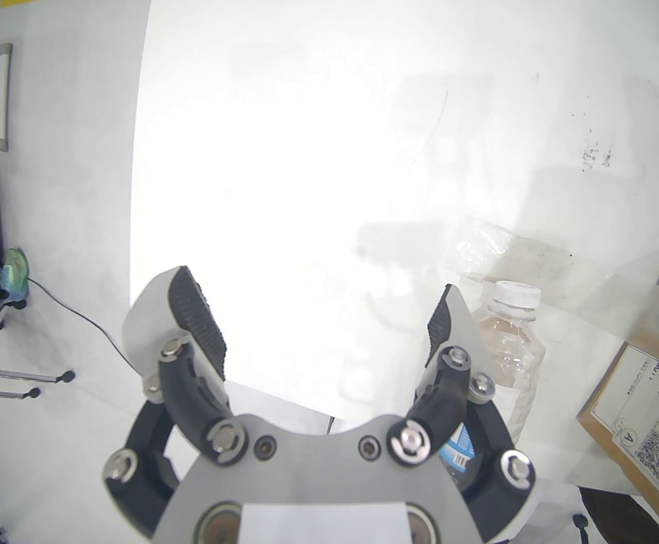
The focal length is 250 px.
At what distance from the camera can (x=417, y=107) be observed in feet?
0.617

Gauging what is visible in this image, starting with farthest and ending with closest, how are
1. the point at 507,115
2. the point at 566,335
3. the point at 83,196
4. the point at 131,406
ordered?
the point at 131,406
the point at 83,196
the point at 566,335
the point at 507,115

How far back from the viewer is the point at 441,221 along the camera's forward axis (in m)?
0.205

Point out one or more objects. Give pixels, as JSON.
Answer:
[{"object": "clear plastic bottle", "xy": [508, 339]}]

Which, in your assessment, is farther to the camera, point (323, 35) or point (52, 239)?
point (52, 239)

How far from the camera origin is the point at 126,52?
0.854m

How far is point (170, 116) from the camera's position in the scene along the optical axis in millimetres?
228

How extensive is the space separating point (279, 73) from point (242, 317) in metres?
0.232

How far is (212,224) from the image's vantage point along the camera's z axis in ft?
0.807

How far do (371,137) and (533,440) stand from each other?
1.120 ft

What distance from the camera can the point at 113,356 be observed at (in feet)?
3.806

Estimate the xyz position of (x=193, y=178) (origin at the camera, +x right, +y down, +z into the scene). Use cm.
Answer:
(-12.5, -9.5, 23.8)

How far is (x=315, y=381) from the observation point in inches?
10.57

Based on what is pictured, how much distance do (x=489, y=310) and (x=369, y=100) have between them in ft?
0.637

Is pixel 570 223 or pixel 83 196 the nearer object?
pixel 570 223

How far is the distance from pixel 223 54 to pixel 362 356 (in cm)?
31.1

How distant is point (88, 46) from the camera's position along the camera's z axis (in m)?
0.879

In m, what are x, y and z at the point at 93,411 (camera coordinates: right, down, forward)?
(-1.299, 0.788, 1.301)
